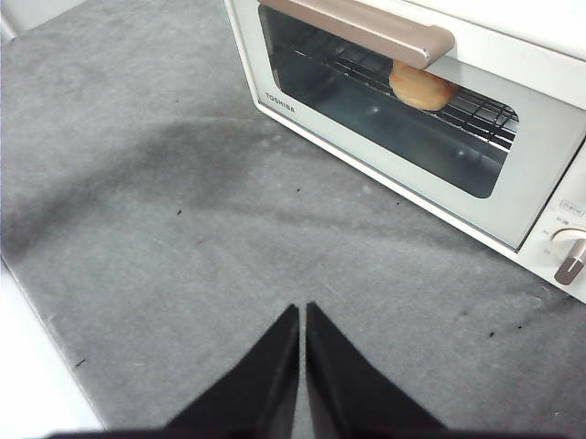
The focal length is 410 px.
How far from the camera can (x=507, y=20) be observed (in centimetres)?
19.9

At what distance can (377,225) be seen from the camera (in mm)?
383

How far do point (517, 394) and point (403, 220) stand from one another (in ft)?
0.533

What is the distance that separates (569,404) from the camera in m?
0.284

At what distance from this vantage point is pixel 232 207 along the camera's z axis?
41.5 centimetres

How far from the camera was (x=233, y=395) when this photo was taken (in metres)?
0.075

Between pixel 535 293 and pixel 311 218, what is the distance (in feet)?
0.647

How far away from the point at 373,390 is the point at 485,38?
0.662 ft

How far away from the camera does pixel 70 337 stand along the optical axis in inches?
14.07

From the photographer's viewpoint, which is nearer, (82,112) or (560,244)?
(560,244)

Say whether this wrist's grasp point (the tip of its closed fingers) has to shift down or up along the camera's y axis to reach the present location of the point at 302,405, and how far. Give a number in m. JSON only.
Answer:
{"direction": "down", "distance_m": 0.108}

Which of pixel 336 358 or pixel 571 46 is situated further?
pixel 571 46

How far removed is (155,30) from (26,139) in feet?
0.800

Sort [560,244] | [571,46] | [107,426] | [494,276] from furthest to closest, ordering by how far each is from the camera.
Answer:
[494,276], [107,426], [560,244], [571,46]

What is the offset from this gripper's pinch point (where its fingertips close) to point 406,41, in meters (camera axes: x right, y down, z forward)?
(0.056, -0.124, 0.099)

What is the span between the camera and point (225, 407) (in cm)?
7.2

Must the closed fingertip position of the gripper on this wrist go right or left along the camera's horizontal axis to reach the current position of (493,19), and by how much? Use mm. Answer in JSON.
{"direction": "right", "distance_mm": 94}

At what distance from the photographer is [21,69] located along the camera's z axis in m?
0.604

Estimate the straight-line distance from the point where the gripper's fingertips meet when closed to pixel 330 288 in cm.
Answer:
23.4

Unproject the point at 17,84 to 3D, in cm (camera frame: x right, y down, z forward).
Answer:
(-39.9, -19.0, 58.4)

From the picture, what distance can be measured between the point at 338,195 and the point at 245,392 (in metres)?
0.339

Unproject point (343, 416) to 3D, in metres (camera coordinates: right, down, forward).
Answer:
(0.007, 0.033, 0.070)

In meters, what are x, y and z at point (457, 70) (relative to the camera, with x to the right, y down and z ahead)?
(0.091, -0.086, 0.242)

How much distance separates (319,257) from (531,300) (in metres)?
0.174

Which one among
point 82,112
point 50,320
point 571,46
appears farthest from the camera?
point 82,112

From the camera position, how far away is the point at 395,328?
328 mm

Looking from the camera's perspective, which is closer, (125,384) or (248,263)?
(125,384)
